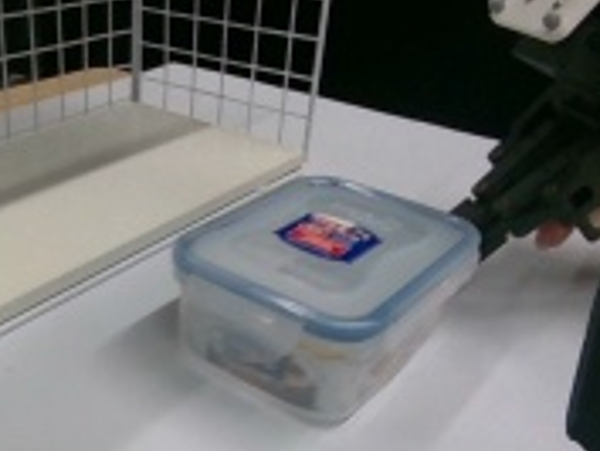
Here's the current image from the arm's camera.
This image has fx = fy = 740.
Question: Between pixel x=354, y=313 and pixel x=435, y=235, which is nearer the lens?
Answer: pixel x=354, y=313

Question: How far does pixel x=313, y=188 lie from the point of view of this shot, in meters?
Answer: 0.363 metres

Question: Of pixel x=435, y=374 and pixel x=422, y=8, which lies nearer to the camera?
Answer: pixel x=435, y=374

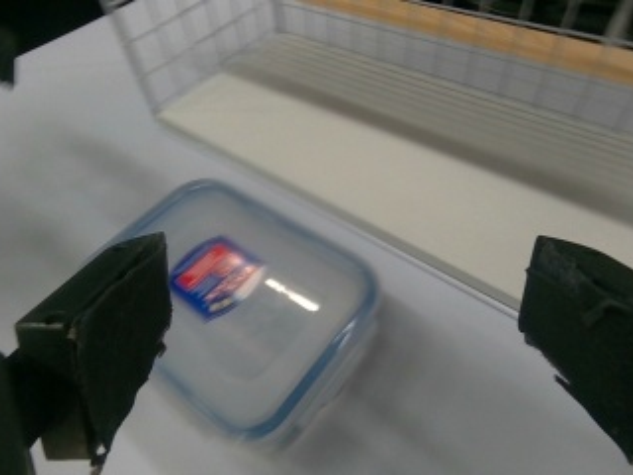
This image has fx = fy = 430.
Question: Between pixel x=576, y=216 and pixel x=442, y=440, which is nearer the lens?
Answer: pixel x=442, y=440

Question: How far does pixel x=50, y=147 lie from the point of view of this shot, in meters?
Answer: 0.343 metres

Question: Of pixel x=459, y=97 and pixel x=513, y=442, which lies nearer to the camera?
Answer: pixel x=513, y=442

